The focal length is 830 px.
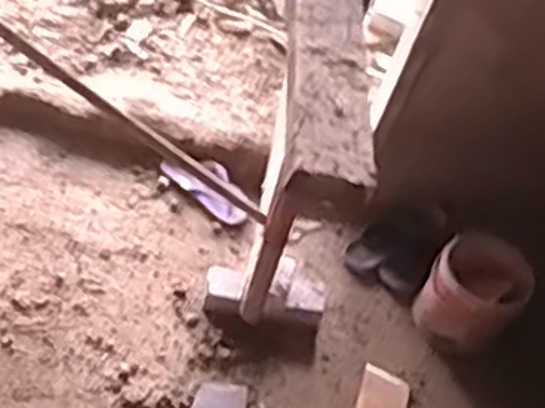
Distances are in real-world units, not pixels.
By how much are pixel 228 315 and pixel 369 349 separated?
303mm

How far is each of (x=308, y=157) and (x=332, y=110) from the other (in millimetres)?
74

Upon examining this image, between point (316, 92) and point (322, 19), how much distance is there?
0.379 feet

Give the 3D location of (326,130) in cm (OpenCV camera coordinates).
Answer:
(4.8, -6.8, 79.6)

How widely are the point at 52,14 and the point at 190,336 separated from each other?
104.8cm

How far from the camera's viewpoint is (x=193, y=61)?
7.174ft

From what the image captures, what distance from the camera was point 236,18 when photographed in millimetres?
2332

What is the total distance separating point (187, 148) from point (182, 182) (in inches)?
3.60

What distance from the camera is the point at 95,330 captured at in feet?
5.536

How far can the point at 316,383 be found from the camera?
171.1 cm

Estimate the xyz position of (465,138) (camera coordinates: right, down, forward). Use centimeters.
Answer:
(47.1, -16.2, 218.0)

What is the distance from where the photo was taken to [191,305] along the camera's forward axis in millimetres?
1760

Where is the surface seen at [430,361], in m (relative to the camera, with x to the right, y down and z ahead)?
(0.321, 0.329, 1.788)

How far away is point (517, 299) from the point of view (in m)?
1.744

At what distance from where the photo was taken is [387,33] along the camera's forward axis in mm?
2561

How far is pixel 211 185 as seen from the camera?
6.359 ft

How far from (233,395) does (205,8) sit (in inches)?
46.32

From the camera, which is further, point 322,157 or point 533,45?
point 533,45

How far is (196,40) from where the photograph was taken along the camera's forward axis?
2.239m
